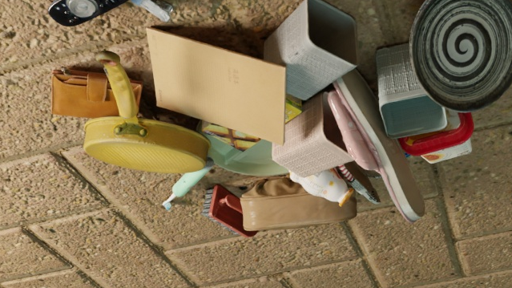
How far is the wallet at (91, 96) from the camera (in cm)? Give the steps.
Edge pixels: (52, 91), (140, 97)
Real size parallel to the image plane ≈ 13.4 cm
Apparent size = √((140 - 52)² + (97 - 91)²) = 88 px
Focal length ≈ 740 px
Distance = focal length × real size / apparent size = 740 × 13.4 / 88 = 112.7 cm
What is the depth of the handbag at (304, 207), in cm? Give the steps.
Edge pixels: (241, 207), (355, 197)
Real size parallel to the image plane ≈ 20.5 cm
Apparent size = √((355 - 241)² + (207 - 197)²) = 114 px
Distance = focal length × real size / apparent size = 740 × 20.5 / 114 = 133.1 cm
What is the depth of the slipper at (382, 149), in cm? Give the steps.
Edge pixels: (345, 74), (420, 219)
Real size parallel to the image plane ≈ 24.2 cm
Apparent size = √((420 - 345)² + (219 - 74)²) = 163 px
Distance = focal length × real size / apparent size = 740 × 24.2 / 163 = 109.9 cm
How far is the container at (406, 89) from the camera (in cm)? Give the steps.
Edge pixels: (400, 44), (417, 134)
Real size parallel to the image plane ≈ 13.5 cm
Apparent size = √((417 - 400)² + (134 - 44)²) = 92 px
Distance = focal length × real size / apparent size = 740 × 13.5 / 92 = 108.6 cm
